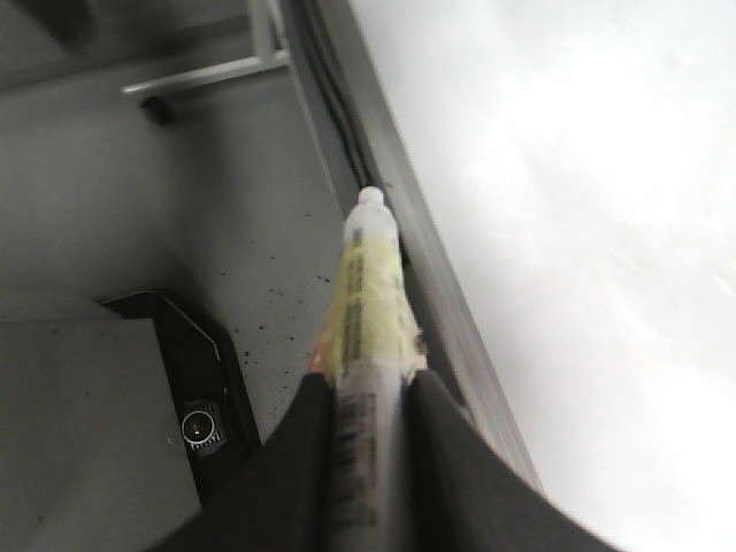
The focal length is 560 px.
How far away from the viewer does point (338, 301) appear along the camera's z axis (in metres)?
0.130

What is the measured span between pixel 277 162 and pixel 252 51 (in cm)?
24.3

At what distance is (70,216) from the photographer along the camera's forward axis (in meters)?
1.132

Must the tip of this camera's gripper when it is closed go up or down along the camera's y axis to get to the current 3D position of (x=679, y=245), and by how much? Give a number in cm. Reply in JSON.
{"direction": "up", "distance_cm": 3.9}

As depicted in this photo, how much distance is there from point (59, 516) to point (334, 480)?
58.0 centimetres

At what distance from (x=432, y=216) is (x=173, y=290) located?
0.926 meters

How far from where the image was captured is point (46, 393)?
59.1 centimetres

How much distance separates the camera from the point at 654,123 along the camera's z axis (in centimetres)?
21.2

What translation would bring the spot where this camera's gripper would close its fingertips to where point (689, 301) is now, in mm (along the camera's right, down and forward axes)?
(116, -18, 92)

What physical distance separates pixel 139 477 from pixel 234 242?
54.0 centimetres

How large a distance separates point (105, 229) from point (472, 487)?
3.914 feet

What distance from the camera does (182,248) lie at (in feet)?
3.708

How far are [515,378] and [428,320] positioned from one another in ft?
0.171

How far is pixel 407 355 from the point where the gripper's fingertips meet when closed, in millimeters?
14

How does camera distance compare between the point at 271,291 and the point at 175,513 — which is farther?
the point at 271,291

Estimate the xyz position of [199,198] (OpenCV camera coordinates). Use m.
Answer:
(-0.355, -0.135, 1.158)

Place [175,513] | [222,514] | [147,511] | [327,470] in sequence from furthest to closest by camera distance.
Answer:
[175,513] → [147,511] → [327,470] → [222,514]

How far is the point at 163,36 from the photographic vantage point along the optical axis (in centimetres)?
117.3

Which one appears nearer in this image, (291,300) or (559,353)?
(559,353)

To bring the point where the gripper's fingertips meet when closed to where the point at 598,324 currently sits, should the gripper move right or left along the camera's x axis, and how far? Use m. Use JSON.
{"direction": "right", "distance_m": 0.092}

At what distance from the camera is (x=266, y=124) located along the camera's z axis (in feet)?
3.948

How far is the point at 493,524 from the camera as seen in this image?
6.6cm

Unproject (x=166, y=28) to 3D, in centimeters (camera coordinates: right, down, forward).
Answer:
(-42.0, -48.0, 115.7)

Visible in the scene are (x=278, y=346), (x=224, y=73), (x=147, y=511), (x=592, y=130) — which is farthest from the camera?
(x=224, y=73)

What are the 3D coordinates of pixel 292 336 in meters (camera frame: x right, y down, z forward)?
(-0.156, 0.141, 1.096)

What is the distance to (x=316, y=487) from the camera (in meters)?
0.079

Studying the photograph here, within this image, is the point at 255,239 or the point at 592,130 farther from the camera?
the point at 255,239
